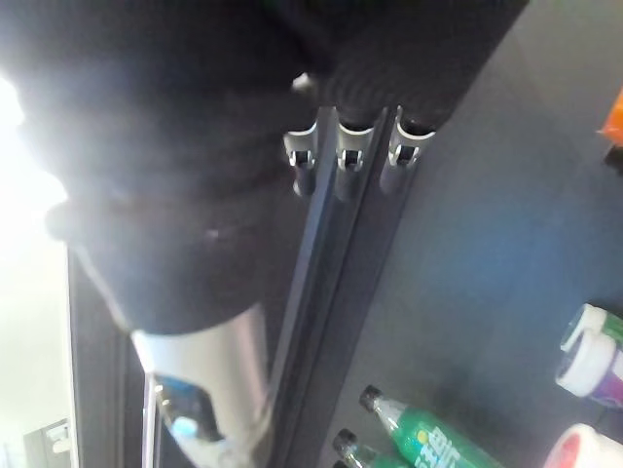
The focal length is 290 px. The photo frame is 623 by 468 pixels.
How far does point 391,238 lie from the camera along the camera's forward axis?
1.331 feet

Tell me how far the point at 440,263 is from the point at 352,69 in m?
0.349

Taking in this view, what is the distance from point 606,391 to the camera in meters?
0.204

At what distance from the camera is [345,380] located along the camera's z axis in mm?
486

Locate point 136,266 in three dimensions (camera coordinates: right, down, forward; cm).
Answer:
(-3.5, 0.5, 6.1)

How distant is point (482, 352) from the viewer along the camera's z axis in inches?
13.42

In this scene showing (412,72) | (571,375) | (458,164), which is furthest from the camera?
(458,164)

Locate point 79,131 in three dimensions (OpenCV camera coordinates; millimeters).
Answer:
(-36, -18, 47)

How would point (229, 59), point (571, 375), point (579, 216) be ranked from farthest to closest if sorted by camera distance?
point (579, 216) > point (571, 375) > point (229, 59)

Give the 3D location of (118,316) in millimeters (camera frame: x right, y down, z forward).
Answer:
(-44, 17, 70)

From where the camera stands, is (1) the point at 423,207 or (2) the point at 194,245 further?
(1) the point at 423,207

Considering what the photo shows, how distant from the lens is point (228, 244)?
6.3cm

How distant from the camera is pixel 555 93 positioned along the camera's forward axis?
0.914 feet

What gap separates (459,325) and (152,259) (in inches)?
14.98

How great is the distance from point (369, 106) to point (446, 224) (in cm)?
32.2

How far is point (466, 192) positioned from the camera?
1.118 feet

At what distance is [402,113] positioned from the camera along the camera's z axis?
0.106m

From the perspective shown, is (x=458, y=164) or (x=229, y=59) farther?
(x=458, y=164)

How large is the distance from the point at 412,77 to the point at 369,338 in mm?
427

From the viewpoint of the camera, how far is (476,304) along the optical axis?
0.342 meters

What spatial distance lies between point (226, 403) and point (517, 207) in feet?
1.135

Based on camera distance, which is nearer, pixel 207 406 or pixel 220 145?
pixel 220 145

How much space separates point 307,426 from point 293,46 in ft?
2.051
